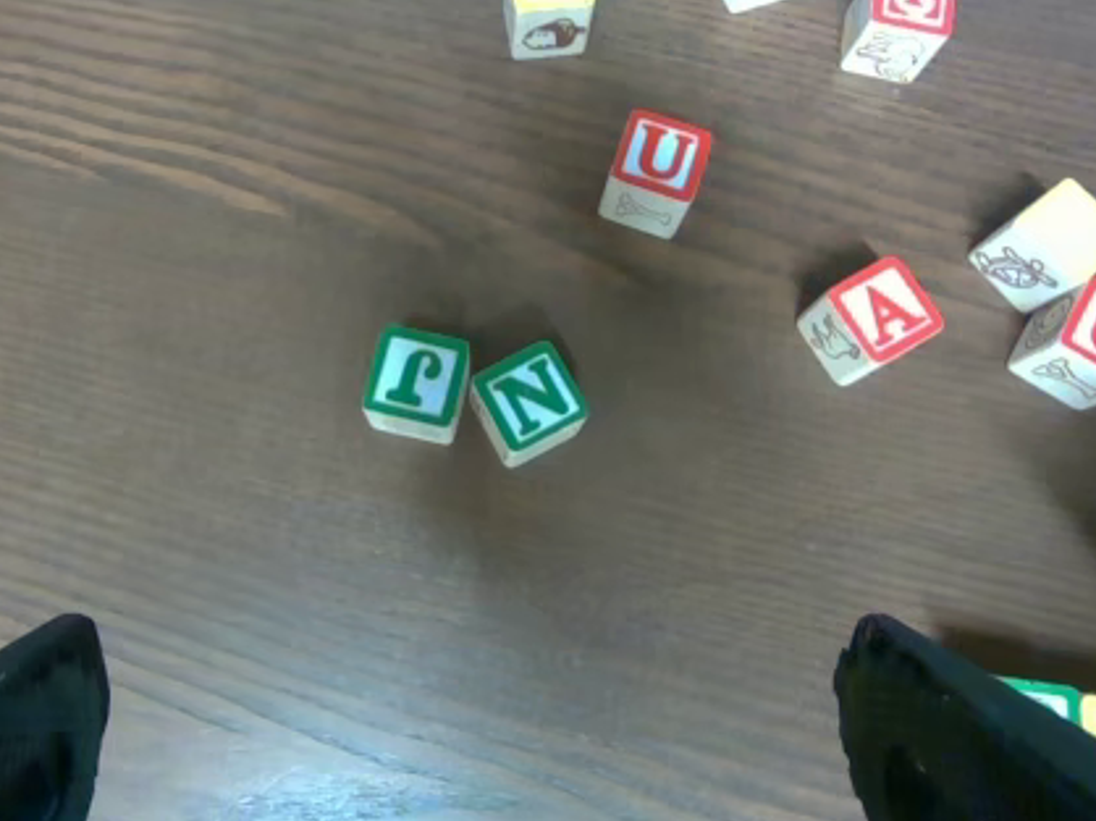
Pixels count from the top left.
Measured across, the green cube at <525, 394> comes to 32 millimetres.
